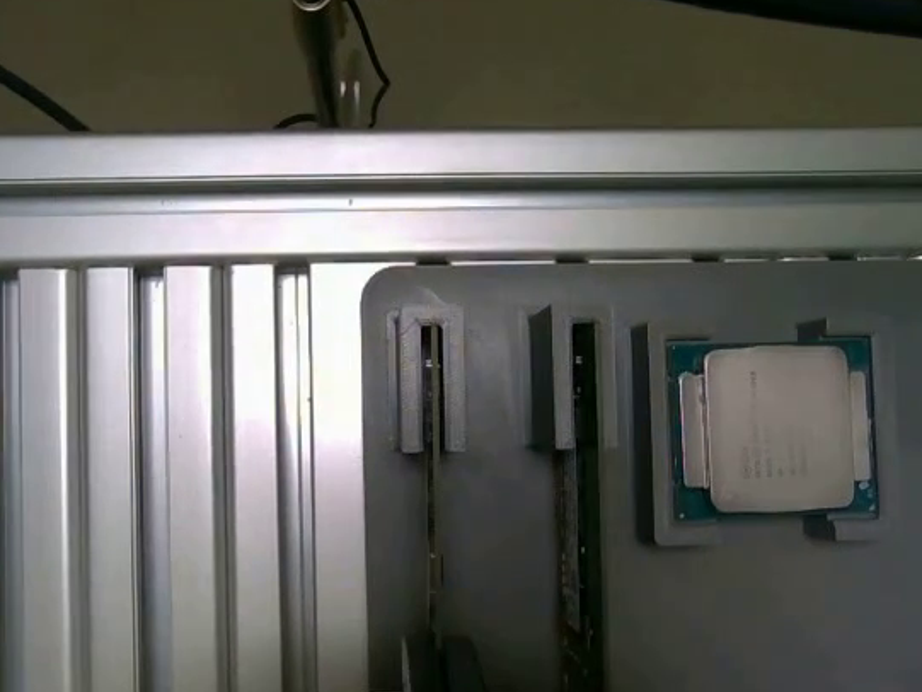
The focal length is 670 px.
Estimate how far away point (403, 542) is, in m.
0.178
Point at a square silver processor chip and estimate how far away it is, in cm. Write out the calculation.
Pixel: (781, 432)
Edge pixels: (777, 346), (782, 512)
Apparent span = √((782 - 777)² + (512 - 346)²) = 166 px
Physical span ≈ 4.2 cm
Depth = focal length · physical span / apparent span = 670 · 4.2 / 166 = 17.0 cm
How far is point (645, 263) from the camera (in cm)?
18.6
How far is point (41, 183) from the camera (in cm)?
18.4
